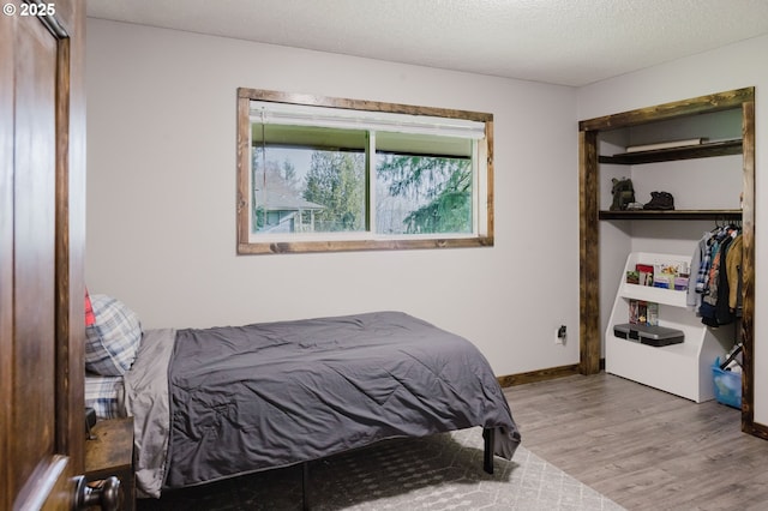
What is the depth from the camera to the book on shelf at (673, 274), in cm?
477.0
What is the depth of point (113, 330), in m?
2.469
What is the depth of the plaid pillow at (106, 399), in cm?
229.3
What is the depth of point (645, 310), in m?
5.055
